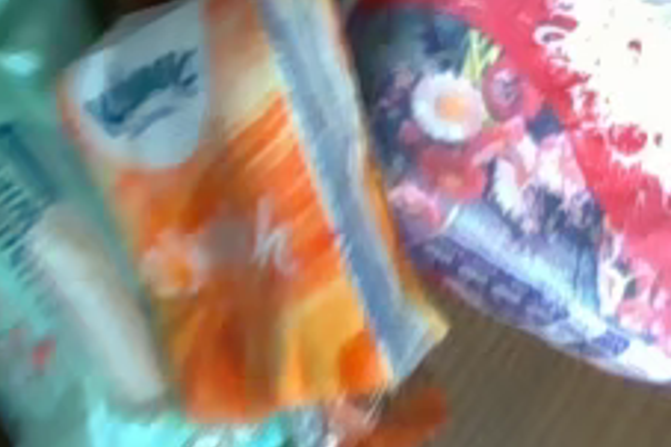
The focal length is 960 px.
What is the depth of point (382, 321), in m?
0.169
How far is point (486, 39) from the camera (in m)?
0.189
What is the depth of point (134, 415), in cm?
18.7
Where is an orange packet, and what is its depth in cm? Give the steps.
Position in the image: (205, 99)
Edge pixels: (180, 4), (312, 403)
Apparent size = sqrt((312 - 180)^2 + (403 - 4)^2) = 420 px
Real size ≈ 7.1 cm
Depth = focal length * real size / apparent size = 960 * 7.1 / 420 = 16.2 cm
